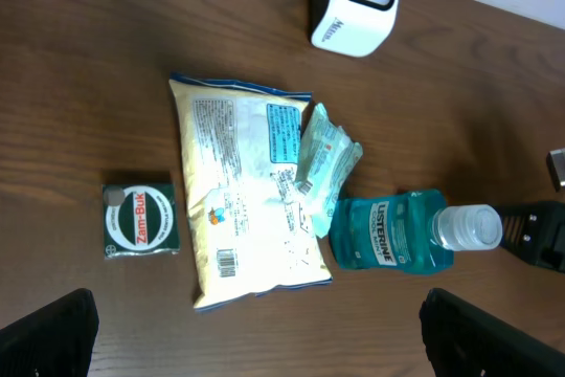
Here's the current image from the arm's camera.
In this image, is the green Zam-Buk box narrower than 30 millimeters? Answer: no
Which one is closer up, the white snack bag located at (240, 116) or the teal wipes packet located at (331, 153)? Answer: the white snack bag
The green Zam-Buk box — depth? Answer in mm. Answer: 293 millimeters
